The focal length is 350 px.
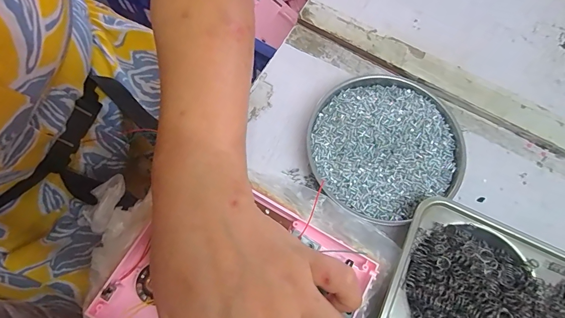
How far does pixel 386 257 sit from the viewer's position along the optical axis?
0.268 meters

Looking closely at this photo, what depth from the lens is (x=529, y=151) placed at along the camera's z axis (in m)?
0.334

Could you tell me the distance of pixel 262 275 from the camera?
186mm

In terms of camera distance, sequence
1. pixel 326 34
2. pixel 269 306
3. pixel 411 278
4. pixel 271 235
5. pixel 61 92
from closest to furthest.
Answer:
pixel 269 306 → pixel 271 235 → pixel 411 278 → pixel 61 92 → pixel 326 34

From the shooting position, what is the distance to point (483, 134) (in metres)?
0.339

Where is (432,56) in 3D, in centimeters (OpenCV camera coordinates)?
(15.1, -10.3, 35.6)

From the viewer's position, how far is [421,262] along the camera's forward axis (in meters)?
0.261

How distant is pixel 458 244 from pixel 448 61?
187mm

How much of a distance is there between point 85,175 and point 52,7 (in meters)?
0.187

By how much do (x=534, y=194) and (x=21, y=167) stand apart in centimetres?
44.6

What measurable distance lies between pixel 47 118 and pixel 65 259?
158 mm

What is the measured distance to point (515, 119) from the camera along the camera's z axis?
1.106 ft

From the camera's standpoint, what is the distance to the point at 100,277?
25.3 centimetres

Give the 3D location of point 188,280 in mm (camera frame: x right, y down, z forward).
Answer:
(-49, 63, 182)

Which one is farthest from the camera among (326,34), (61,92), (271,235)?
(326,34)

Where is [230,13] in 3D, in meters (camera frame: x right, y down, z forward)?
(-0.038, -0.104, 0.254)

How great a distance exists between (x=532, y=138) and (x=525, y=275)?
14.2 cm

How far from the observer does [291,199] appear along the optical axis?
0.278 meters

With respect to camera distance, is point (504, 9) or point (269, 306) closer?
point (269, 306)

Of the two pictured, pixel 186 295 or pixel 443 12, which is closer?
pixel 186 295

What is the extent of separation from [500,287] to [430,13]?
27.4 centimetres

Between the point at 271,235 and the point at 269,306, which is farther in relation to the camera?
the point at 271,235

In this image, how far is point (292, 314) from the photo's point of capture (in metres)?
0.182
